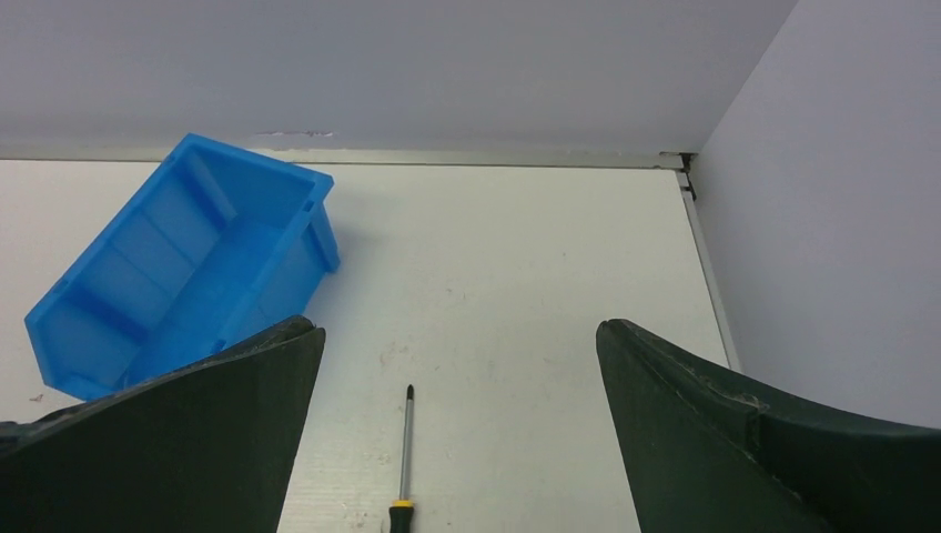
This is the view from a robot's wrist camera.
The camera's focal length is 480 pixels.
Straight-line check: does the black-and-yellow handle at [403, 510] lie within 60 centimeters of the fingertips? Answer yes or no.
yes
So, is the thin metal shaft at [410, 396] currently left of my fingers? Answer yes or no.
yes
Moving forward 6 centimeters, would the gripper's fingertips go farther than the thin metal shaft at [410, 396]? Answer yes or no.
no
quick one: in the image, would the black-and-yellow handle at [403, 510] go down or up to get to the thin metal shaft at [410, 396]?
up
